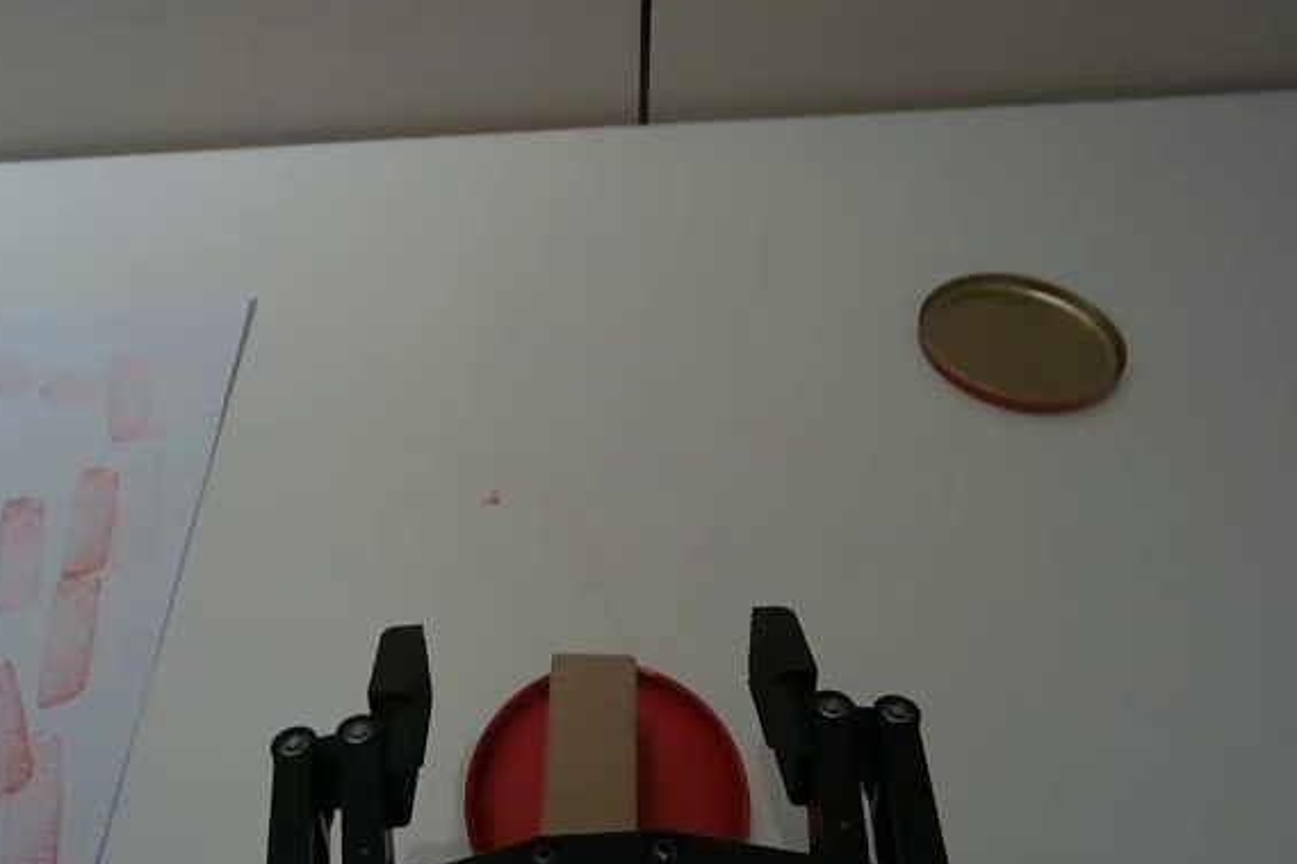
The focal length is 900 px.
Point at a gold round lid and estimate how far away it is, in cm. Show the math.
Position in the image: (1022, 343)
Edge pixels: (920, 318), (1125, 369)
Size in pixels = √((1125 - 920)² + (369 - 318)²) = 211 px
Real size ≈ 6.7 cm
Distance = focal length × real size / size in pixels = 900 × 6.7 / 211 = 28.6 cm
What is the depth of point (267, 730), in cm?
23.0
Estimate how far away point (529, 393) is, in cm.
29.9
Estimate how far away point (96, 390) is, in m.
0.303
